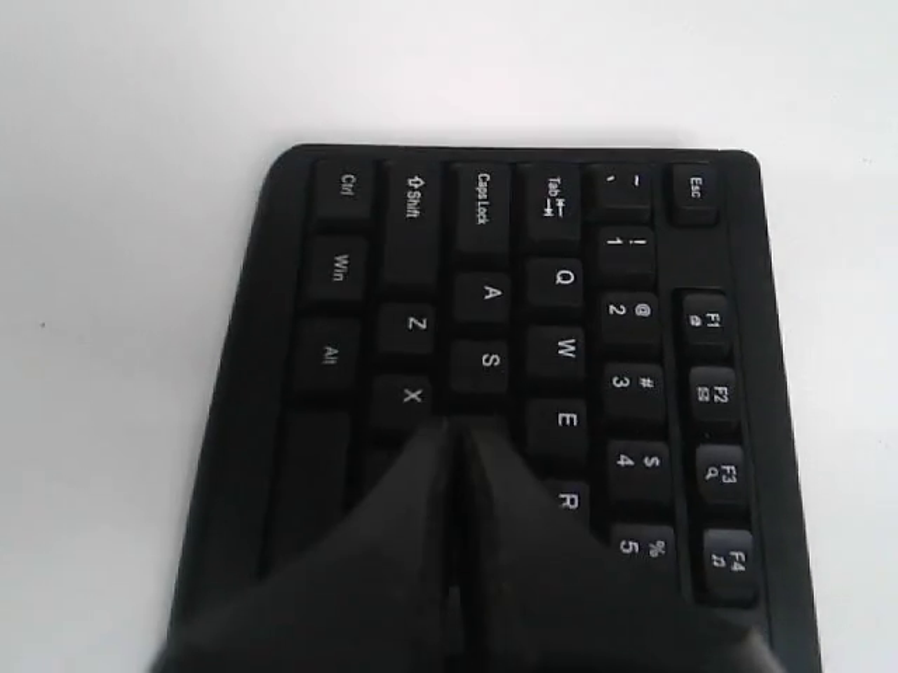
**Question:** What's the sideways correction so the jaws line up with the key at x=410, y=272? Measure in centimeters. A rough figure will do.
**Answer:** left: 1

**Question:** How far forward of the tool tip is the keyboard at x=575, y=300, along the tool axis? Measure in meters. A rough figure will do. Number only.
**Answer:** 0.07

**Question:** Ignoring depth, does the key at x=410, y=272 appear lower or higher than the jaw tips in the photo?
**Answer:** higher

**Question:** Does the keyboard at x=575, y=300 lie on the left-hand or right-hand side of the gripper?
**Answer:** right

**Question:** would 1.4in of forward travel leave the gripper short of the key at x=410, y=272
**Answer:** yes

